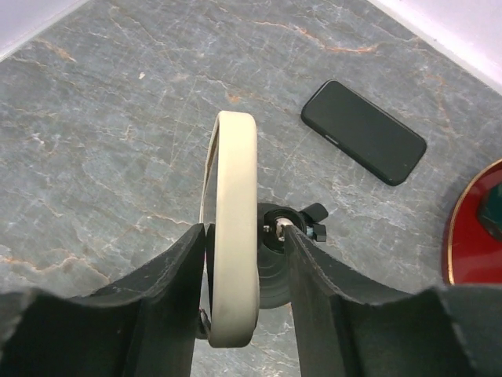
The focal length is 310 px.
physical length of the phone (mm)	150
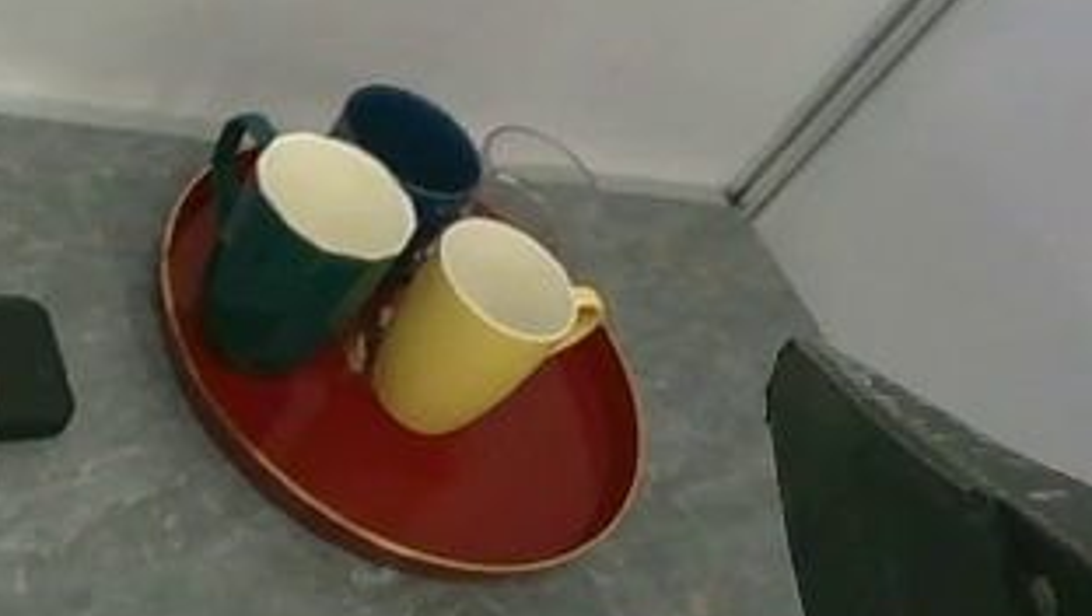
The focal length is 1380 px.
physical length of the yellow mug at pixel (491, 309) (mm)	118
